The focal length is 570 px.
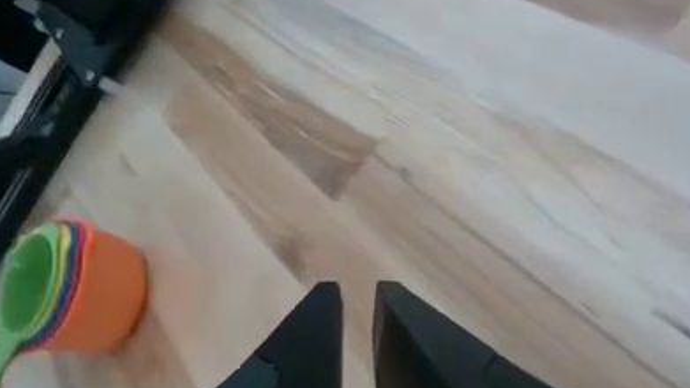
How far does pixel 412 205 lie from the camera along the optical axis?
271 mm

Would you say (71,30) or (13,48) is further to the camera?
(13,48)

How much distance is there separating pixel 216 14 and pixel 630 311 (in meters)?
0.341

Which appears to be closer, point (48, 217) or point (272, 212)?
point (272, 212)

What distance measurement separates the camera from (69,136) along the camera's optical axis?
0.492m

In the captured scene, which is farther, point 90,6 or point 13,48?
point 13,48

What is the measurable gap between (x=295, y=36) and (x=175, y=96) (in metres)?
0.115

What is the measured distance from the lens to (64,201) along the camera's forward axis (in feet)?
1.549

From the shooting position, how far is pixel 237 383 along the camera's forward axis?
6.6cm

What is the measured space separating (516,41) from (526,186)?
0.232ft

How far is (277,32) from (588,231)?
0.235 m

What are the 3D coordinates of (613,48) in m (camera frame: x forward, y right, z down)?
(0.240, 0.108, -0.059)

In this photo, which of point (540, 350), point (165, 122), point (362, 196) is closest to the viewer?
point (540, 350)

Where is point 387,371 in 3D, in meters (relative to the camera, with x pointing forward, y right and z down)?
(0.094, 0.007, 0.029)

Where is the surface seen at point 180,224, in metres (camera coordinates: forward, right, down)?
(0.368, -0.108, 0.020)

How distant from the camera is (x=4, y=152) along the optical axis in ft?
1.530

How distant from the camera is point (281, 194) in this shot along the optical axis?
1.060ft

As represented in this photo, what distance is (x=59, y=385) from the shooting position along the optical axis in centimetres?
39.0

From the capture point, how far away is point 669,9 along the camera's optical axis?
0.232 m

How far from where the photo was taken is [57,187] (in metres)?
0.489

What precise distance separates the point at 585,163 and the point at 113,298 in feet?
0.896

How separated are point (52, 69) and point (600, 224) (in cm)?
51.2

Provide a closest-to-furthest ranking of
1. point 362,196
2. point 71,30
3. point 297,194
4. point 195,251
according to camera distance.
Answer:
1. point 362,196
2. point 297,194
3. point 195,251
4. point 71,30
